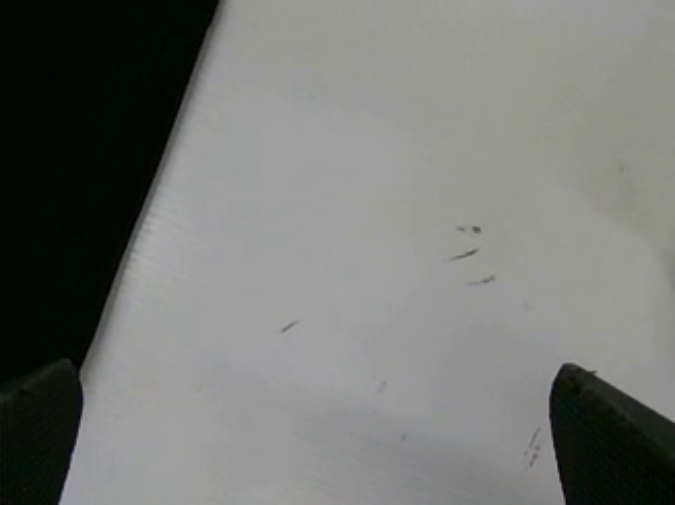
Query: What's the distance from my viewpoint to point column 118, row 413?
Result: 0.327 metres
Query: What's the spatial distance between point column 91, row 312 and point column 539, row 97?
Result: 0.209 metres
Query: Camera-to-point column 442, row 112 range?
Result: 0.347 metres
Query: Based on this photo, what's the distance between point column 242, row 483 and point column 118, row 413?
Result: 0.058 metres
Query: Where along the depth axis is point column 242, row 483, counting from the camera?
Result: 0.332 metres
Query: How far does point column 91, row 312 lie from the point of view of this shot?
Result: 0.325 metres
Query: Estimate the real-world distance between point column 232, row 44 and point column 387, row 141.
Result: 0.076 metres
